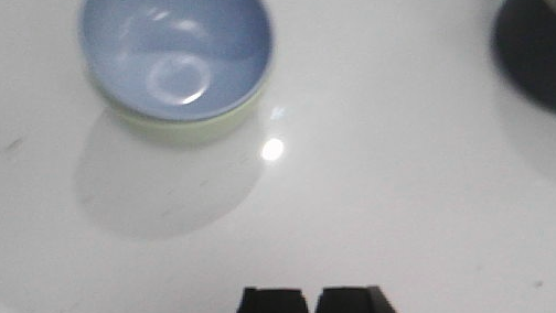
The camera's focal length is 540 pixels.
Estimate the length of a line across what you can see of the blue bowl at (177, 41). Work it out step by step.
Real span ≈ 13.3 cm
Edges: (79, 35), (271, 35)
Span in the image = 271 - 79 = 192 px
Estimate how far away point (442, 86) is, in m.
0.483
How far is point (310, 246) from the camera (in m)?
0.393
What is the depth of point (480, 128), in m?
0.464
